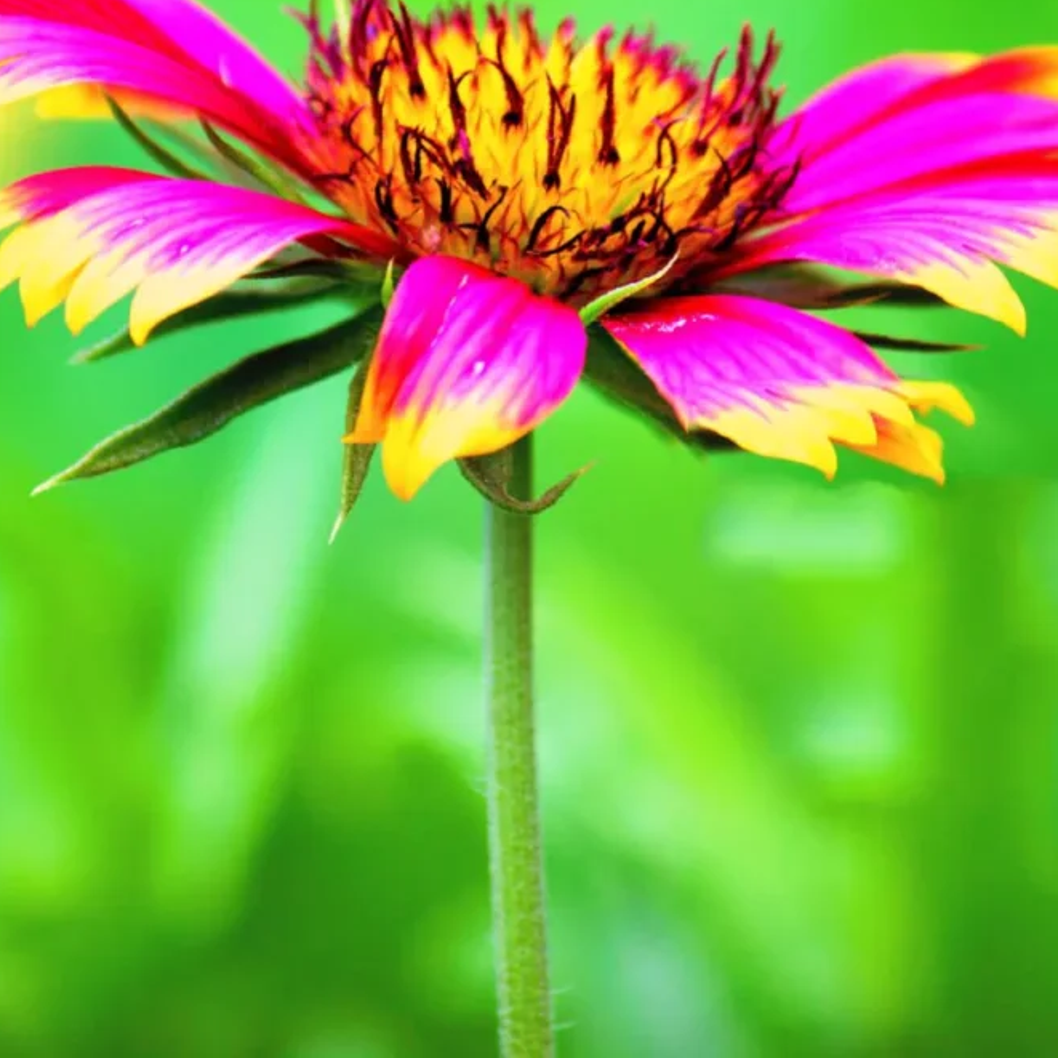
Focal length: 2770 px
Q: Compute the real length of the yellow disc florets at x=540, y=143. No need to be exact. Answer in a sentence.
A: Tip to tip, the yellow disc florets at x=540, y=143 measures about 2 centimeters.
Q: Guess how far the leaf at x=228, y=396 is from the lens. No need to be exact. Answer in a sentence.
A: From where the picture was taken, the leaf at x=228, y=396 is about 12 centimeters away.
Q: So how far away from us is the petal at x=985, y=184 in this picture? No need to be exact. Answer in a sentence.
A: From the lens, the petal at x=985, y=184 is about 14 centimeters away.
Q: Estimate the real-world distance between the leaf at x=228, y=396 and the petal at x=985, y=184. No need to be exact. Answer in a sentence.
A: The distance of the leaf at x=228, y=396 from the petal at x=985, y=184 is about 4 centimeters.
